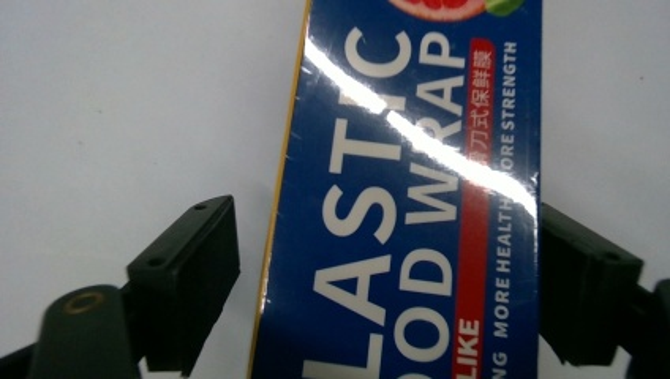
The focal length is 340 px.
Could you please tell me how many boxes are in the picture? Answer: Just one.
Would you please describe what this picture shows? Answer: A blue box of plastic food wrap with white lettering and a red stripe sits between two black gripper fingers, against a plain pale surface.
Given point <133, 65> and point <383, 286>, return the one closer to the camera. Answer: point <383, 286>
Which of these is closer to the viewer: point <422, 212> or point <62, 288>? Answer: point <422, 212>
How far is point <361, 346> from me, looking through this camera? Answer: 0.062 m
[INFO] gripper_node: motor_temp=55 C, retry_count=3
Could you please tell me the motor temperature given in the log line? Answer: 55 C
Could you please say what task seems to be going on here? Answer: The gripper seems to be picking up or handling a box of food wrap.
Which is farther away in this picture, point <661, 169> or the box seen at <411, 196>? Answer: point <661, 169>
